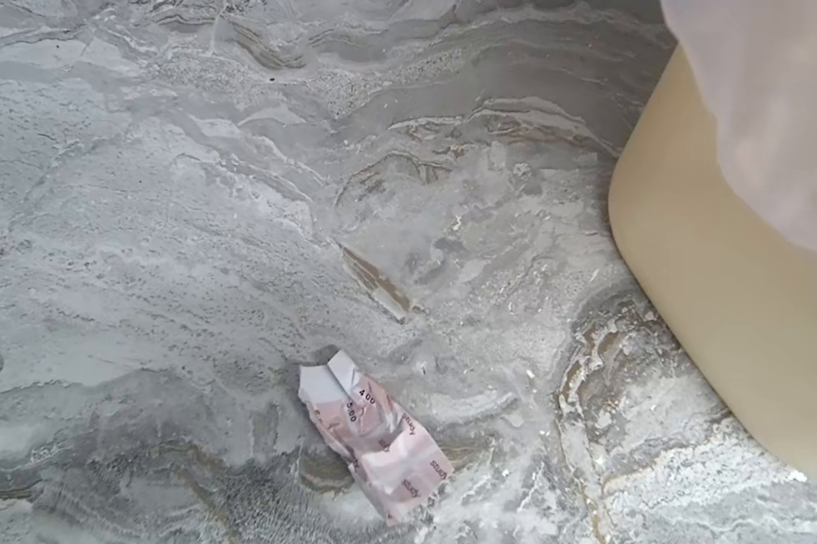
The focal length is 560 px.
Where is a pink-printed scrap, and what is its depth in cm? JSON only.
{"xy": [374, 445], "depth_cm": 23.7}
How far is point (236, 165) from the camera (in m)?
0.308
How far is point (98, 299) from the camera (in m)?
0.278
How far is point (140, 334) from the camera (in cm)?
27.2
